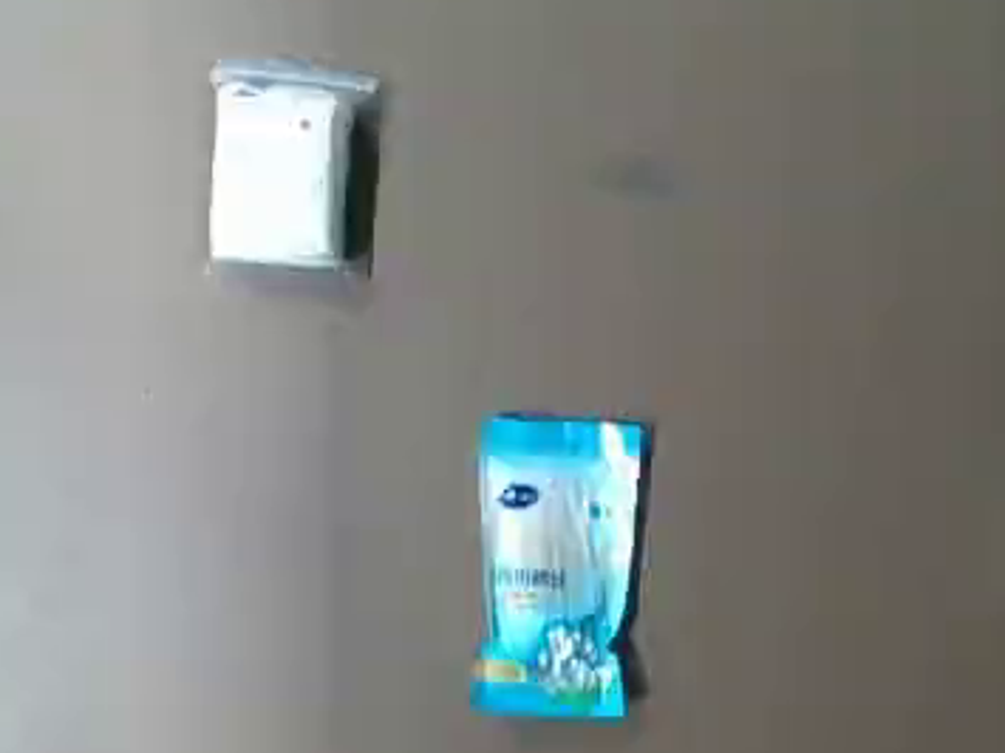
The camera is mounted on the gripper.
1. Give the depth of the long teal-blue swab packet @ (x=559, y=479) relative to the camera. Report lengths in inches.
About 25.0 inches.
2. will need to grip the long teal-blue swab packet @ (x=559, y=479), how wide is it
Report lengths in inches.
Roughly 3.4 inches.
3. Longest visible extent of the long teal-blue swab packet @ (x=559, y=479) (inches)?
It comes to about 6.8 inches.
